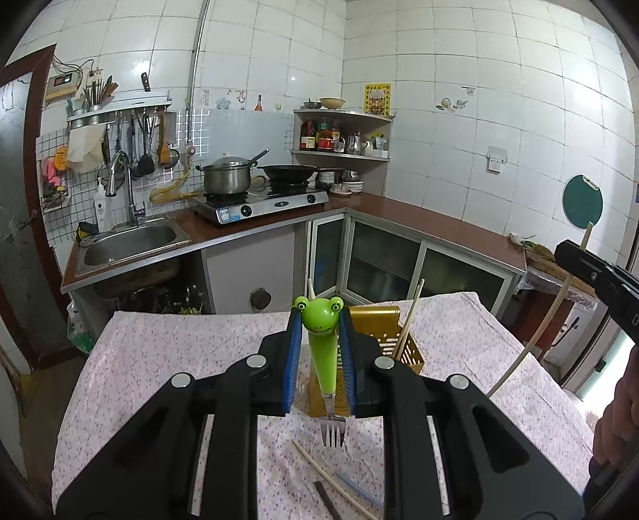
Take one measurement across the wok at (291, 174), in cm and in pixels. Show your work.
True span ≈ 27.0 cm
Edge pixels: (265, 173), (311, 175)
Apparent span = √((311 − 265)² + (175 − 173)²) = 46 px
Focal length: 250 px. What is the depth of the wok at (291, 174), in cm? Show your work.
Depth = focal length × true span / apparent span = 250 × 27.0 / 46 = 146.7 cm
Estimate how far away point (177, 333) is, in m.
0.45
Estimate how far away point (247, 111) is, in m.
1.36
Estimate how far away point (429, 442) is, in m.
0.04
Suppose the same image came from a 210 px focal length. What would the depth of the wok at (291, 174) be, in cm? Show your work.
Depth = focal length × true span / apparent span = 210 × 27.0 / 46 = 123.3 cm
